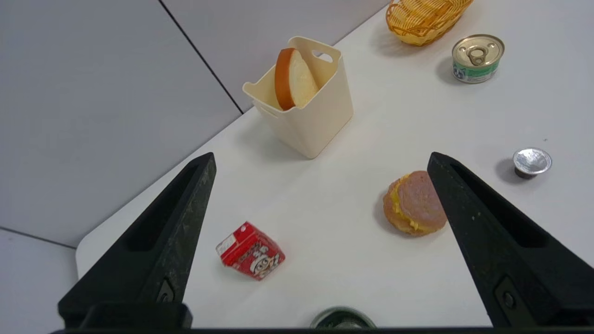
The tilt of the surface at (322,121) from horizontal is 87 degrees.
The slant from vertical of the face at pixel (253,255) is 3 degrees.
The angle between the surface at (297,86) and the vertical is 14 degrees.
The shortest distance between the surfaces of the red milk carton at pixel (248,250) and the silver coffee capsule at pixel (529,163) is 295mm.
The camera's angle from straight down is 36 degrees.
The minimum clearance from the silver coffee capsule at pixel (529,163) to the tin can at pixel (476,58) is 132mm.
